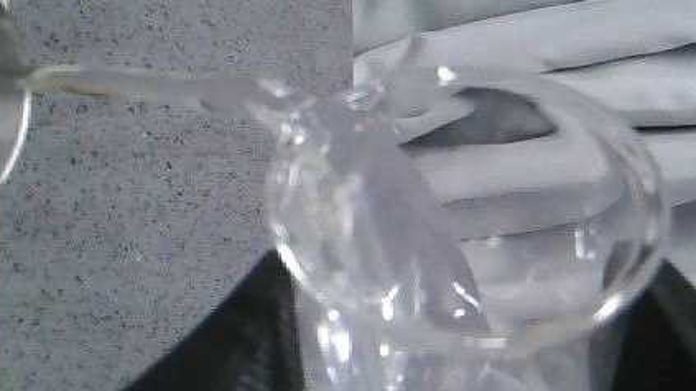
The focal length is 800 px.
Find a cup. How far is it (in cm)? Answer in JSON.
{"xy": [469, 219], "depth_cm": 14.3}
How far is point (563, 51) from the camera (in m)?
0.548
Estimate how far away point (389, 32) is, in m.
0.627
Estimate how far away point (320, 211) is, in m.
0.113
